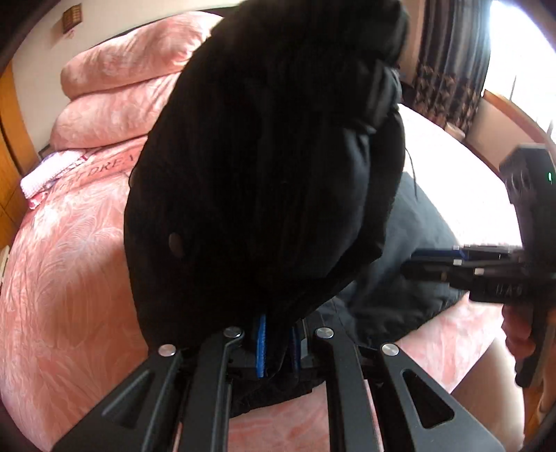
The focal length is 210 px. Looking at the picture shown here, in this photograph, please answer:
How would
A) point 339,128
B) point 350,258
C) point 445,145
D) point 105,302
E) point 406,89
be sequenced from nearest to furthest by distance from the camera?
point 339,128
point 350,258
point 105,302
point 445,145
point 406,89

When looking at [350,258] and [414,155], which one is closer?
[350,258]

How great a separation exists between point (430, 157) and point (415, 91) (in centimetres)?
237.2

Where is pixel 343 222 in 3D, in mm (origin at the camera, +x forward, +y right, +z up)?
(66, 22, 5)

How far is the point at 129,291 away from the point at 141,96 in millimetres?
518

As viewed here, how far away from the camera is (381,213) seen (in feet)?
0.235

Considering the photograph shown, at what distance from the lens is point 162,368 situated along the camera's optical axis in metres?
0.053

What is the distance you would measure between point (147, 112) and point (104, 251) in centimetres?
40.6

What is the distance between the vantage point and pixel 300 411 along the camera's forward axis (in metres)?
0.147

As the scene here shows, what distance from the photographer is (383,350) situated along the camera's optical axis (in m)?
0.062

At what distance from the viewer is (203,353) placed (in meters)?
0.065

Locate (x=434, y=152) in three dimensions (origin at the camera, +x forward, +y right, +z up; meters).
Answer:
(0.471, 0.470, 0.251)

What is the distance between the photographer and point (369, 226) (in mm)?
74

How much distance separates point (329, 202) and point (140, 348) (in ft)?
0.780

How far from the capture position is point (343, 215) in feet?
0.215

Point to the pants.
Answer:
(271, 167)

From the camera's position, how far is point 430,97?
1603 millimetres

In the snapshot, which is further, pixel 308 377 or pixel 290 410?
pixel 290 410
